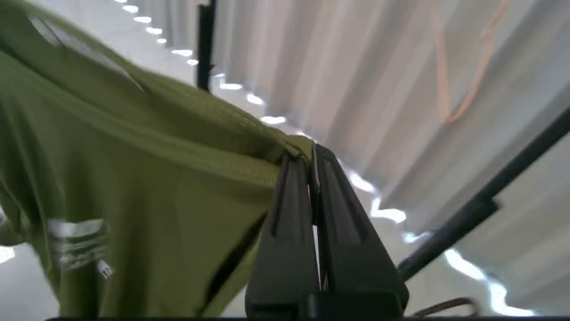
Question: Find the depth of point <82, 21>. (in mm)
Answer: 1975 mm from the camera.

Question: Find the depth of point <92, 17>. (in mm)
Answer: 2068 mm from the camera.

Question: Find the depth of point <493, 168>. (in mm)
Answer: 995 mm from the camera.

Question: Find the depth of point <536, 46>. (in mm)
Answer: 816 mm from the camera.

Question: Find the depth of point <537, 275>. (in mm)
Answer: 1055 mm from the camera.

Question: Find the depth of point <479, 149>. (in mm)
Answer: 999 mm from the camera.

